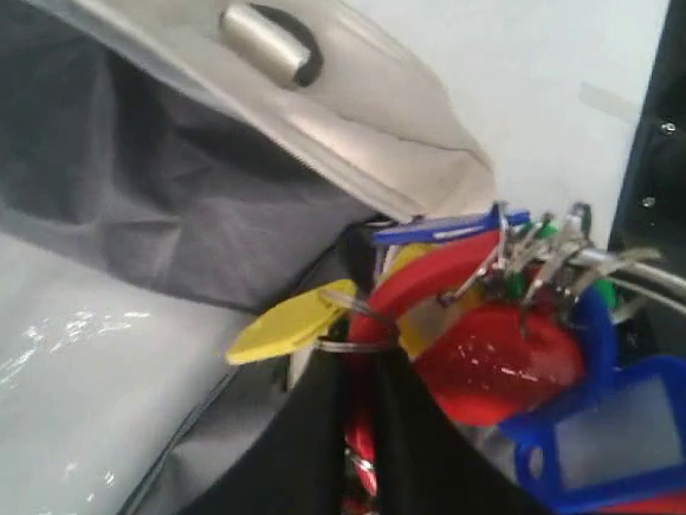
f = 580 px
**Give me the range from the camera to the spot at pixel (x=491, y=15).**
501 mm

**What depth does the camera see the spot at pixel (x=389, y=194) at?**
228 mm

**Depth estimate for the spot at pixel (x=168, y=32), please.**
224 mm

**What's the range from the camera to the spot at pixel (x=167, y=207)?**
253 mm

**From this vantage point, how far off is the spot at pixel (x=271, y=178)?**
261 mm

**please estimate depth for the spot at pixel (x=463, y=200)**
248 mm

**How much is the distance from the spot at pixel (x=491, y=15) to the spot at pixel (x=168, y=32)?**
362 mm

